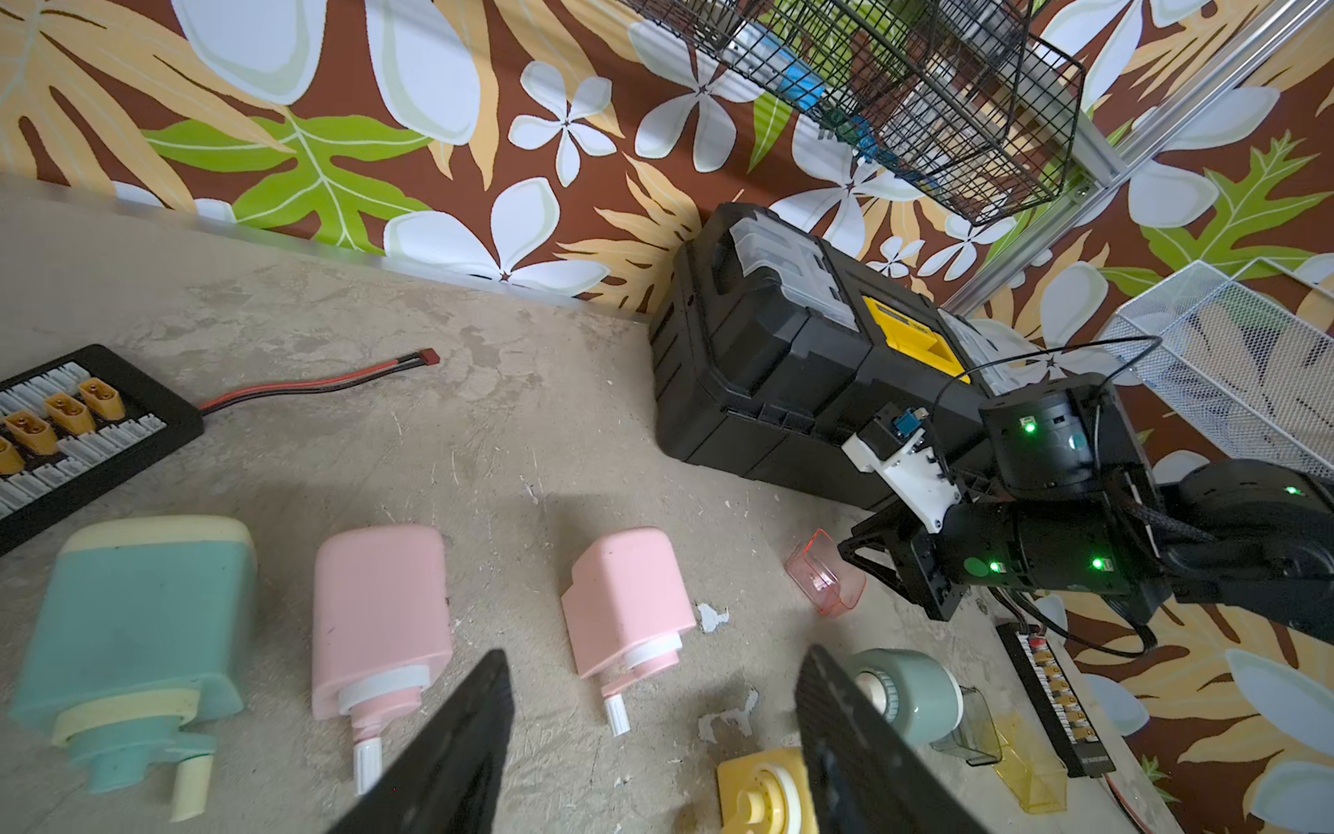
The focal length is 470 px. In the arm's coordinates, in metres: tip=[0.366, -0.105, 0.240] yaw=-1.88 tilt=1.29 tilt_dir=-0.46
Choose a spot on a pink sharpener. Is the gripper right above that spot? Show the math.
Pink sharpener: at (382, 609)
Spot straight below the gripper: (452, 815)
Error right in the picture ≈ -0.062 m
Error up in the picture ≈ 0.056 m
Picture right, in the arm's axes = (cos(yaw), sin(yaw)) = (cos(-1.88), sin(-1.88)) = (-0.304, -0.953)
Picture up, in the arm's axes = (-sin(yaw), cos(yaw)) = (0.953, -0.304)
Move = error right × picture right + error up × picture up = -0.062 × (-0.304, -0.953) + 0.056 × (0.953, -0.304) = (0.072, 0.042) m
Target = tip + move = (0.366, -0.105) + (0.072, 0.042) = (0.438, -0.063) m
Length of the move = √(0.072² + 0.042²) = 0.083 m
Lined up (within 0.02 m)? 0.083 ≥ 0.02, so no
